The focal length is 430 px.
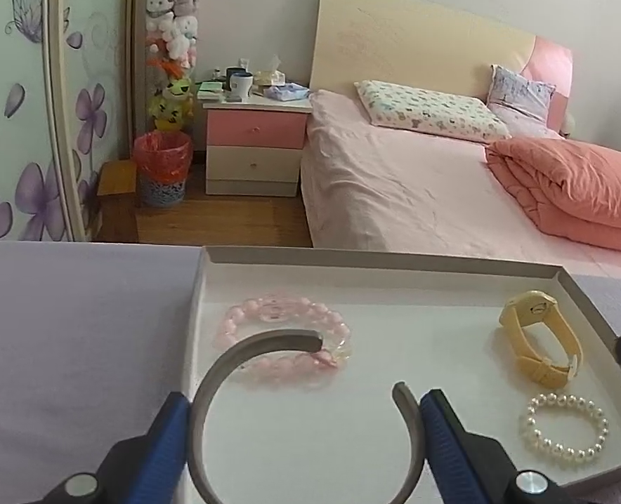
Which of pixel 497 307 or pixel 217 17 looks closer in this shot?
pixel 497 307

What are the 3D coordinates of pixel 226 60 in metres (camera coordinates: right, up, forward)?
(-0.405, 0.950, 1.947)

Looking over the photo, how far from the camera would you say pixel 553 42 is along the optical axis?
6.465 feet

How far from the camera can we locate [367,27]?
186.6 centimetres

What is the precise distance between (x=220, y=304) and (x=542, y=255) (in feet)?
3.44

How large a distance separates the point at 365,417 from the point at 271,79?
186.6 cm

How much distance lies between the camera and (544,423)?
24.5cm

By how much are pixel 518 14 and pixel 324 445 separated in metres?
2.47

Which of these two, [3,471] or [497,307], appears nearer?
[3,471]

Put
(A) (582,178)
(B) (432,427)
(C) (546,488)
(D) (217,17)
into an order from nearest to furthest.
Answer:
(C) (546,488)
(B) (432,427)
(A) (582,178)
(D) (217,17)

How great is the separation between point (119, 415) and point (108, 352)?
0.169 ft

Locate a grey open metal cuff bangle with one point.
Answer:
(303, 453)

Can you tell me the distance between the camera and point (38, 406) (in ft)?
0.69

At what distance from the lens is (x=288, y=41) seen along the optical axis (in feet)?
6.35

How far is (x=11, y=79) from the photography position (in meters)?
0.88

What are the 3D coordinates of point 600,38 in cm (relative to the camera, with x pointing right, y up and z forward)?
(174.9, 135.6, 195.4)

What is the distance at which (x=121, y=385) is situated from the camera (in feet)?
0.78

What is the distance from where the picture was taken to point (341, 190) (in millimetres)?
1287
